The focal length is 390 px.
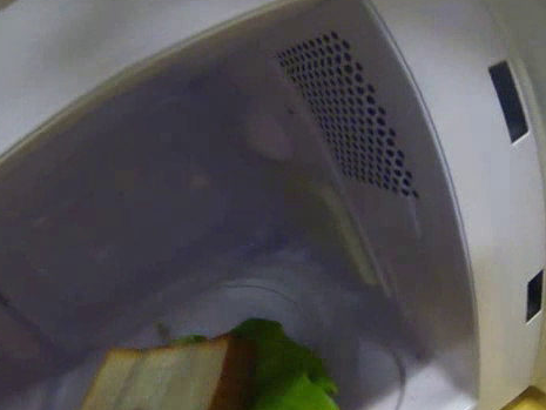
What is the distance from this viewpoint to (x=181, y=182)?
0.968 feet

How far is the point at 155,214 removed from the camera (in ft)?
0.979

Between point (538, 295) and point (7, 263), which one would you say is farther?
point (7, 263)

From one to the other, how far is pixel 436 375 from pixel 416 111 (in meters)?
0.130

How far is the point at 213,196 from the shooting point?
0.998ft

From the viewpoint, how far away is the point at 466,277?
9.6 cm

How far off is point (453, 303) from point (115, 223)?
26.6 centimetres

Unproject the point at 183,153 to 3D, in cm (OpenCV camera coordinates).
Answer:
(-6.9, -4.7, 28.8)

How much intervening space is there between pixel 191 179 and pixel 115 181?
0.204 feet

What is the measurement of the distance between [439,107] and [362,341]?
14.6 centimetres

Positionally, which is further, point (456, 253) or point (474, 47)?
point (456, 253)

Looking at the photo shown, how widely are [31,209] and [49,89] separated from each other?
0.282 metres

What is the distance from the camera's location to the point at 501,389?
12.1 cm

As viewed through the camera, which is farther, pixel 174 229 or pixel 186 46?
pixel 174 229

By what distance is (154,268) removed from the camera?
31.0 centimetres

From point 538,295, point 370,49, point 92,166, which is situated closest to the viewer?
point 370,49

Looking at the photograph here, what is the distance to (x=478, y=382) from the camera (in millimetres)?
116

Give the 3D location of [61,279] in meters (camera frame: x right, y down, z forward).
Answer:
(-0.191, 0.072, 0.296)

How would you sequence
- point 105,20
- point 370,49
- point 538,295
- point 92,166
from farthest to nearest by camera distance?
point 92,166 → point 538,295 → point 370,49 → point 105,20

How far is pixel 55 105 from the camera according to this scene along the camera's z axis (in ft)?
0.183

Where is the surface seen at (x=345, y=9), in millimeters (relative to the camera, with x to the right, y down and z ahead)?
(18, -50, 74)

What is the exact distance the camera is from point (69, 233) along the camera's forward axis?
11.34 inches
